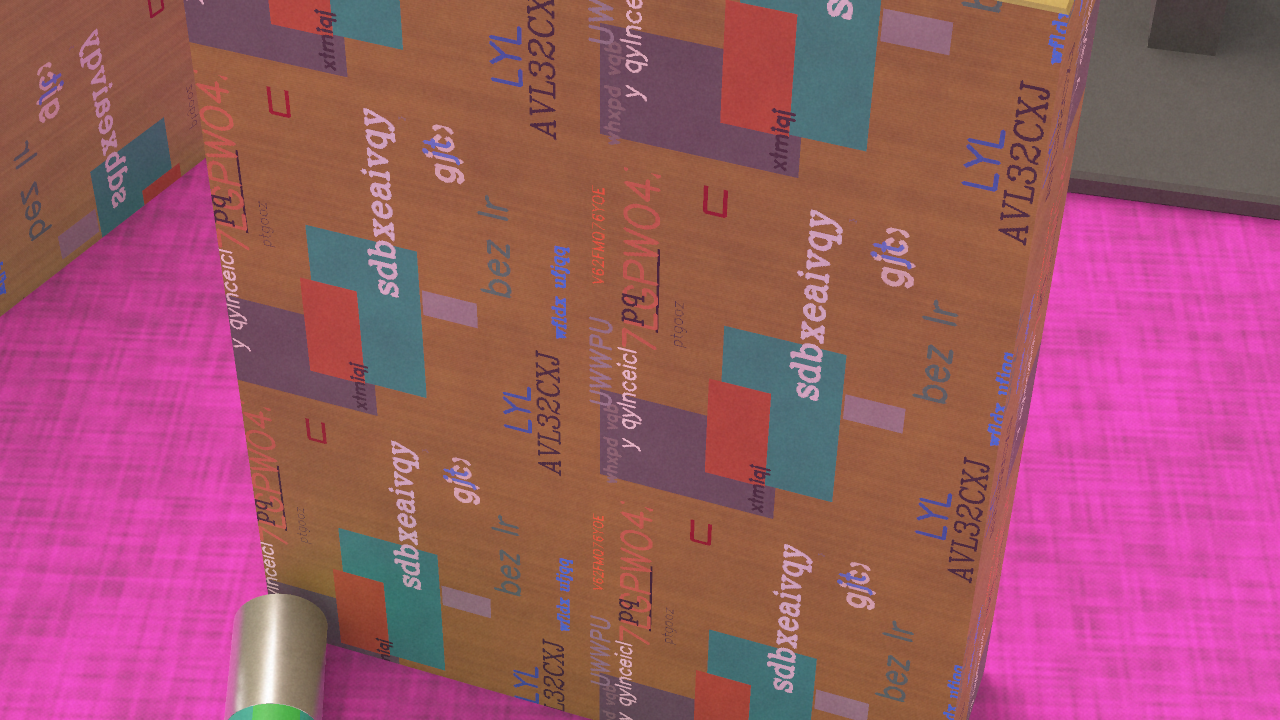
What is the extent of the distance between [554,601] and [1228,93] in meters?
0.37

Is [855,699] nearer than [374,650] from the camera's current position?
Yes

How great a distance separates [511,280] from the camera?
0.55 metres

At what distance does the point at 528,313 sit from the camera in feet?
1.80

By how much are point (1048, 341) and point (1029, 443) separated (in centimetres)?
4.9

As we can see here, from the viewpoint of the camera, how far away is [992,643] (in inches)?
26.26

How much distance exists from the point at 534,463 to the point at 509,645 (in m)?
0.07

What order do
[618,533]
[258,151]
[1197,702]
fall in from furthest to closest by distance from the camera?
[1197,702] > [618,533] > [258,151]

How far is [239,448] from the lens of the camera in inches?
28.40

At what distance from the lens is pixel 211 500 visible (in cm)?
70.5

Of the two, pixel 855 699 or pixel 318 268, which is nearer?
pixel 318 268

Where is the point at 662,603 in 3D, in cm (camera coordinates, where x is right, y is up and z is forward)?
(0.6, -6.3, 60.2)

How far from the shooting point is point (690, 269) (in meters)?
0.52

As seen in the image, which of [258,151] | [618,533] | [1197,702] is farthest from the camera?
[1197,702]

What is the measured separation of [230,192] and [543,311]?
0.266 feet

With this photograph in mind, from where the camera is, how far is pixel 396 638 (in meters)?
0.65

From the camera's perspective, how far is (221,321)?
0.77 m

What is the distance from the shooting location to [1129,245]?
2.622 feet

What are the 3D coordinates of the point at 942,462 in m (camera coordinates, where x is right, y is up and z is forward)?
(0.069, -0.024, 0.536)

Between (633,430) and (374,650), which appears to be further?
(374,650)

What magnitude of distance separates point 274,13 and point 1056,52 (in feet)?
0.57

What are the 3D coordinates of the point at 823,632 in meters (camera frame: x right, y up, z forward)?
(0.046, -0.069, 0.588)

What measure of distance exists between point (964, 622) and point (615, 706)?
0.11 metres
